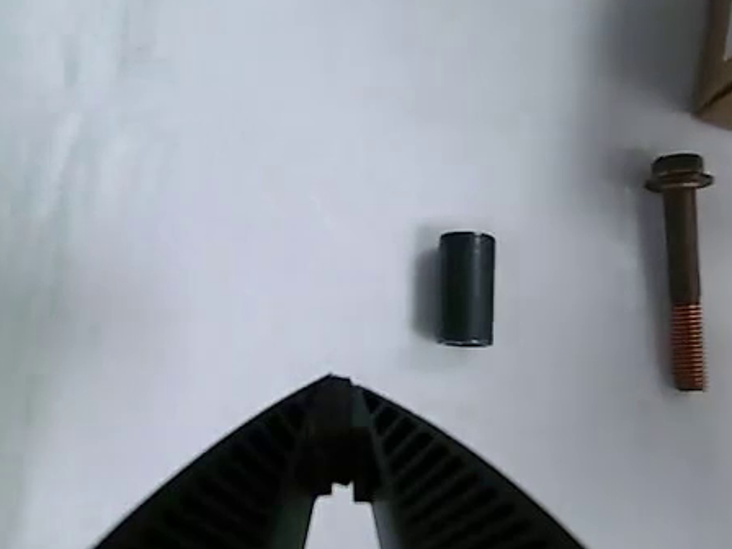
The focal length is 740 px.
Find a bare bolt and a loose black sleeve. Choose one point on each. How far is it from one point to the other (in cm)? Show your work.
Bare bolt: at (682, 272), depth ≈ 23.8 cm
Loose black sleeve: at (464, 288), depth ≈ 22.9 cm
Difference across the image ≈ 7.1 cm
Depth difference = 23.8 − 22.9 = 0.9 cm
Straight-line distance = √(difference across the image² + depth difference²) = √(7.1² + 0.9²) = 7.2 cm
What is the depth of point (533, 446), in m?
0.235
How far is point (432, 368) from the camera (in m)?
0.238
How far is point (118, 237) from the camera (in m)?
0.241
